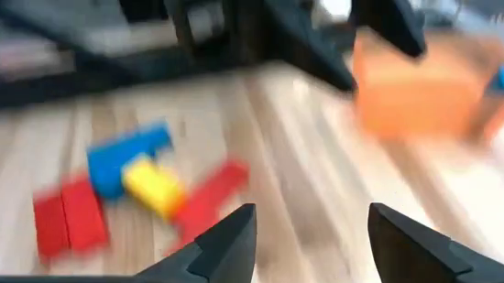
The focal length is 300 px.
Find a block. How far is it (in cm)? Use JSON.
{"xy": [151, 183], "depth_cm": 28.5}
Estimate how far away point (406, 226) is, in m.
0.084
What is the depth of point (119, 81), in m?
0.402
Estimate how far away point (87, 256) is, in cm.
26.9
